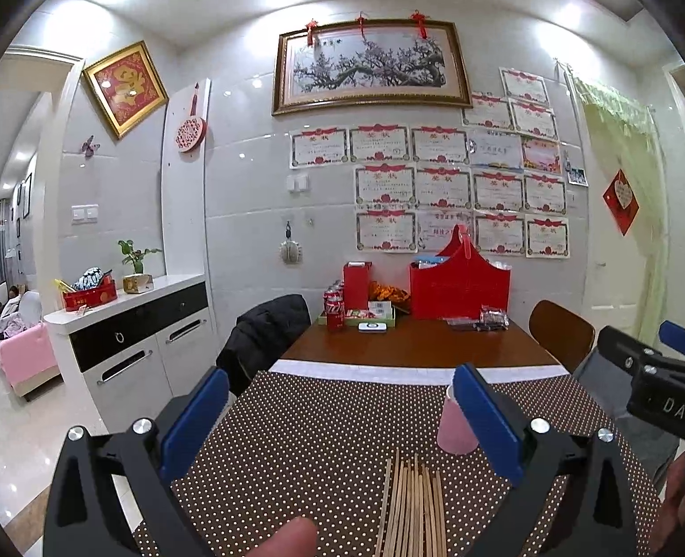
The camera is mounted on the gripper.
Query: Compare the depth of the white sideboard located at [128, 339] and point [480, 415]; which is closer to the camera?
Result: Point [480, 415].
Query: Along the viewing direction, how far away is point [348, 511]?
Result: Roughly 275 mm.
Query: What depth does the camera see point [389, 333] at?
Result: Roughly 917 mm.
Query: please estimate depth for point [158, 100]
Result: Roughly 1138 mm.
